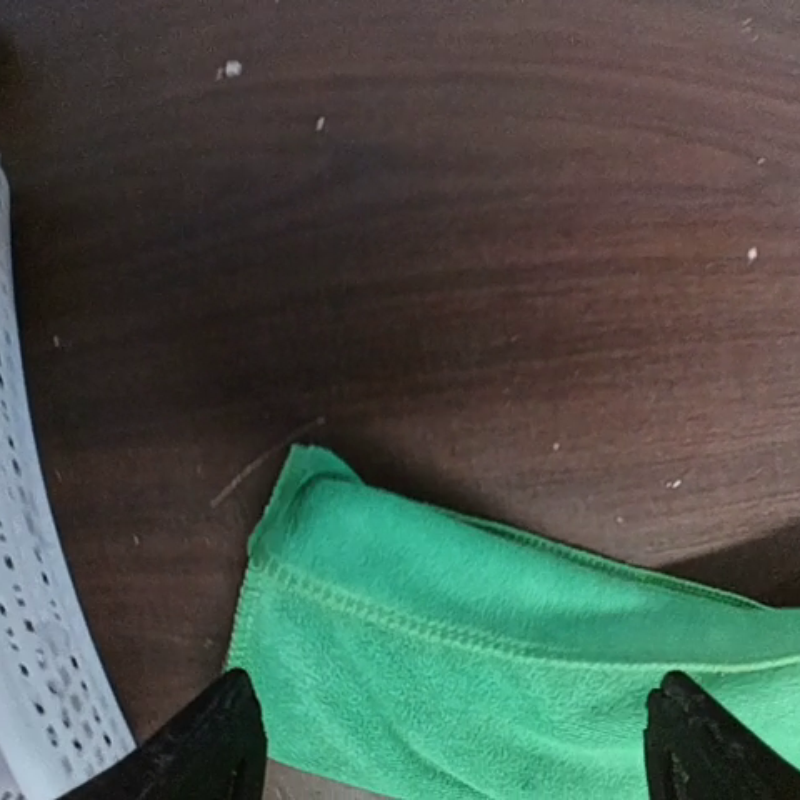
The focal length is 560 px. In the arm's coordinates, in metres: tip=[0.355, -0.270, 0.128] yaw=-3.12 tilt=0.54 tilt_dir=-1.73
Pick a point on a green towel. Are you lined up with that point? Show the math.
Green towel: at (569, 667)
Where the gripper would land: (425, 602)
Offset right in the image ~ 0.051 m
Offset up in the image ~ -0.026 m
Image right, in the arm's axes = (cos(yaw), sin(yaw)) = (cos(-3.12), sin(-3.12)) = (-1.000, -0.022)
Image up, in the arm's axes = (-sin(yaw), cos(yaw)) = (0.022, -1.000)
Move = offset right * image right + offset up * image up = 0.051 * (-1.000, -0.022) + (-0.026) * (0.022, -1.000) = (-0.052, 0.025) m
New position = tip + move = (0.355, -0.270) + (-0.052, 0.025) = (0.303, -0.245) m
Distance to move = sqrt((-0.052)**2 + 0.025**2) = 0.058 m
Lined up (within 0.02 m)? 0.058 >= 0.02, so no
